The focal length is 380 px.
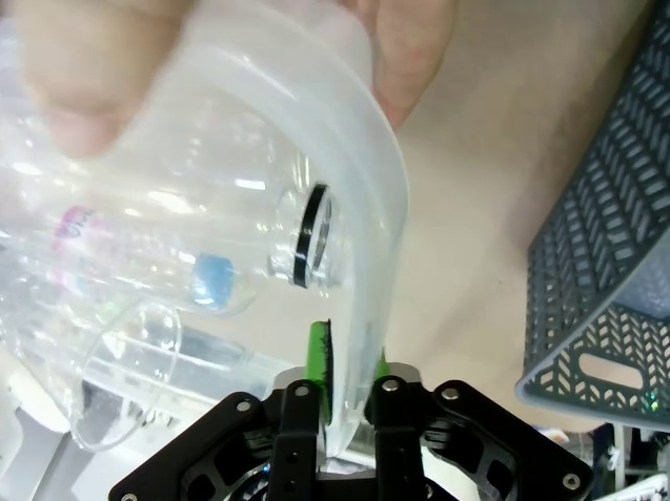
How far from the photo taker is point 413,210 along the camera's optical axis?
0.986 ft

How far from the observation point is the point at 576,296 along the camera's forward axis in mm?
186

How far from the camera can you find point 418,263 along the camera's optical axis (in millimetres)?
338

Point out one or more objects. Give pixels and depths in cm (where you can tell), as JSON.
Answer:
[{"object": "dark lattice basket", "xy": [609, 263], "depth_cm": 16.1}, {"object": "blue cap", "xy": [216, 282]}]

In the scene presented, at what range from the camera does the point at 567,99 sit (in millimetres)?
201

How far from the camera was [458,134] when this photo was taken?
0.804ft

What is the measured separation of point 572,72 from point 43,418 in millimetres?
917

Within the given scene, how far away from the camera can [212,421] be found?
0.097 meters

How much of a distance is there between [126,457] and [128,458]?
0.021 metres

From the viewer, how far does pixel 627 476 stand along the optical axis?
105.9 cm

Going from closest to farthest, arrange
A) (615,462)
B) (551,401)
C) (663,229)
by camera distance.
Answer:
(663,229)
(551,401)
(615,462)

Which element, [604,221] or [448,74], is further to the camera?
[448,74]

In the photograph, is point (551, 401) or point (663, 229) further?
point (551, 401)

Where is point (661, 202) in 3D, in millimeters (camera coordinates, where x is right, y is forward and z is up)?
(148, 127, 23)

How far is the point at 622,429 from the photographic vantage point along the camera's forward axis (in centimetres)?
123.2

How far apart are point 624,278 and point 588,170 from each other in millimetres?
102

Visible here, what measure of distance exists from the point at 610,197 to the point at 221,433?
222mm

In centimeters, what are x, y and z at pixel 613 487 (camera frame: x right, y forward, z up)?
(117.2, 105.6, -98.8)
